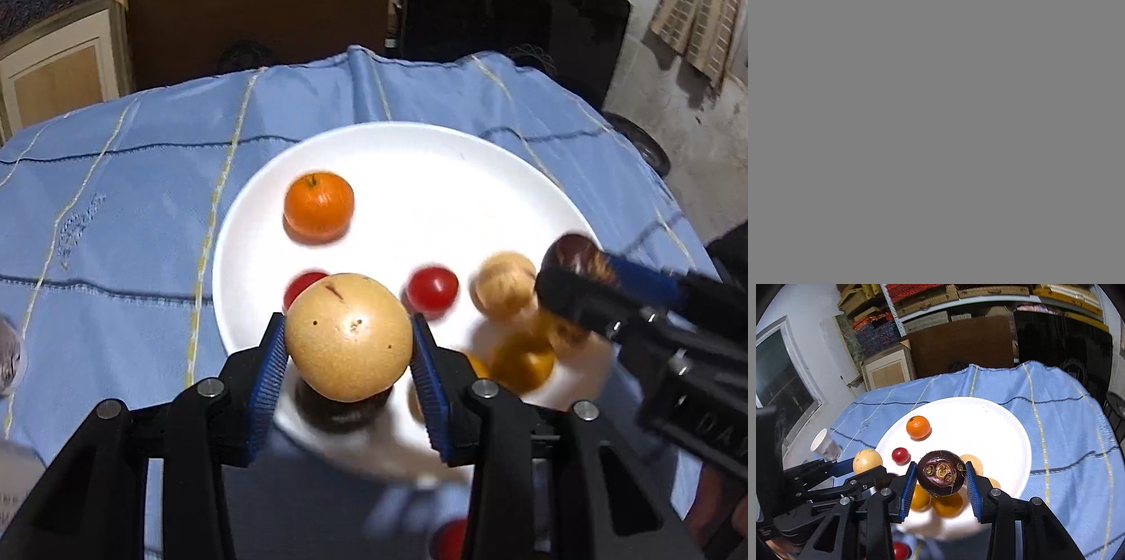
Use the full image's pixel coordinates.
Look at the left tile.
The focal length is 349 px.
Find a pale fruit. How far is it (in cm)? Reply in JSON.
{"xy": [503, 283], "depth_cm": 18.4}
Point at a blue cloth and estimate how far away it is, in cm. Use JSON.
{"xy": [125, 215], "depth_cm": 24.5}
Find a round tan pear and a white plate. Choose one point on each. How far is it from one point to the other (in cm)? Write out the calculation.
Round tan pear: at (349, 337), depth: about 9.7 cm
White plate: at (494, 170), depth: about 26.3 cm
Gap in the image plane: about 14.6 cm
Depth gap = 26.3 - 9.7 = 16.6 cm
Total distance = sqrt(gap in the image plane^2 + depth gap^2) = sqrt(14.6^2 + 16.6^2) = 22.1 cm
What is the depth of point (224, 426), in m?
0.068
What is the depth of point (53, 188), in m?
0.262
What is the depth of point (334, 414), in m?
0.144
